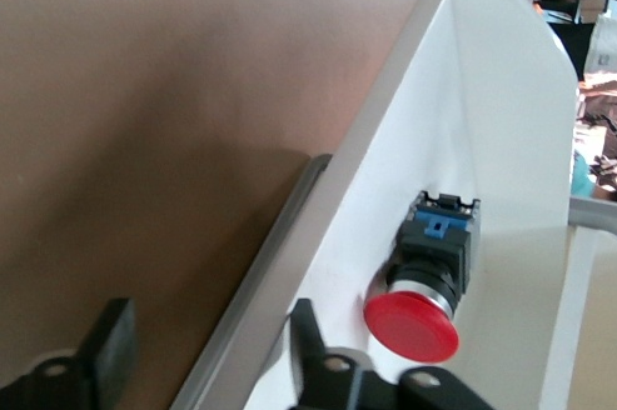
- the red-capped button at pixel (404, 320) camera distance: 20.7 cm
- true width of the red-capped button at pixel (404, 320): 4.0 cm
